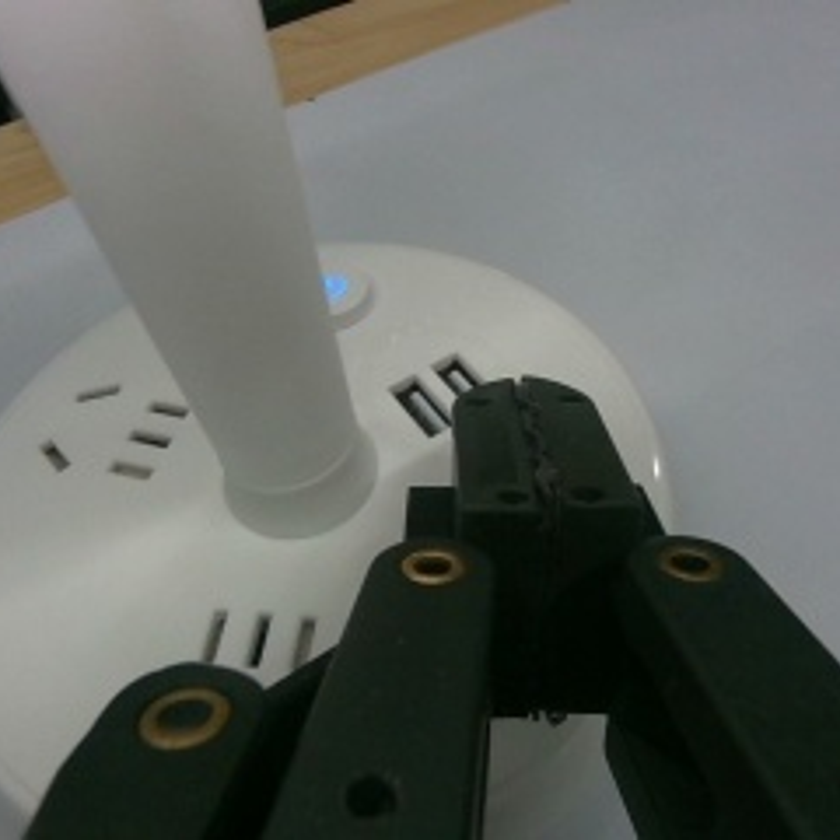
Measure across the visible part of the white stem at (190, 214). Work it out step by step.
Real span ≈ 2.1 cm
Endpoints: (108, 260), (291, 158)
Span in the image = √((291 - 108)² + (260 - 158)²) = 210 px
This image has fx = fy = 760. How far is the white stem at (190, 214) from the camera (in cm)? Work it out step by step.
Distance = focal length × real span / span in the image = 760 × 2.1 / 210 = 7.6 cm
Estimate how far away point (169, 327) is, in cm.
8.3
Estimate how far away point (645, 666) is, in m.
0.068
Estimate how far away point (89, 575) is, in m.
0.112
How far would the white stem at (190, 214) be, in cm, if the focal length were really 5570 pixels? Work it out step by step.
Distance = focal length × real span / span in the image = 5570 × 2.1 / 210 = 55.7 cm
